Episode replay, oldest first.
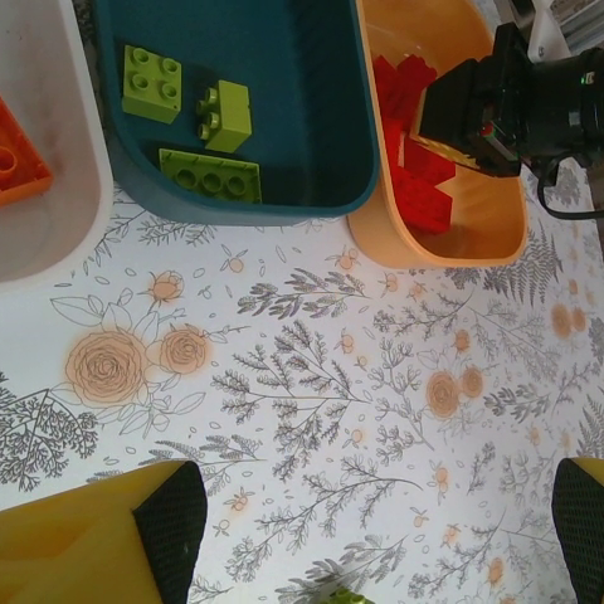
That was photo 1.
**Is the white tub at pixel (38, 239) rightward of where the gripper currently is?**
no

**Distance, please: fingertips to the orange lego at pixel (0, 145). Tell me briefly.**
Something like 0.251 meters.

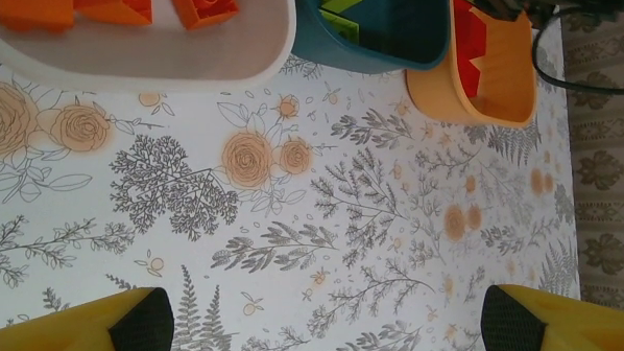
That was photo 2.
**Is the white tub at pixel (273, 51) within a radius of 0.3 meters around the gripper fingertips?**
yes

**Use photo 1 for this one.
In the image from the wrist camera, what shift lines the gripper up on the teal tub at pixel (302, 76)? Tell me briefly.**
0.054 meters left and 0.065 meters up.

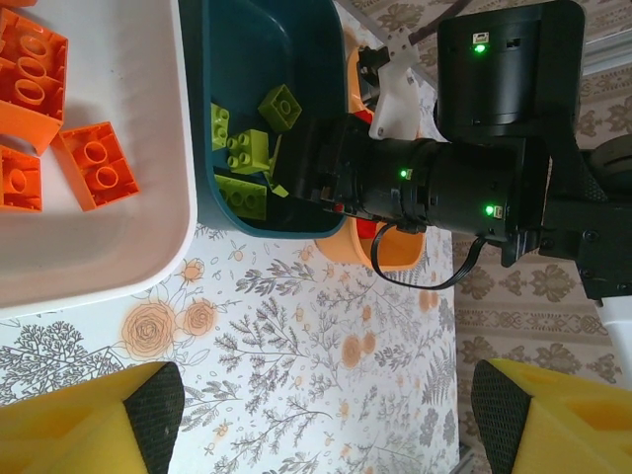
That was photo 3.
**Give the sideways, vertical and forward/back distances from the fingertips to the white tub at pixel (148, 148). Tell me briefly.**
The fingertips need to go 0.118 meters left, 0.013 meters up and 0.189 meters forward.

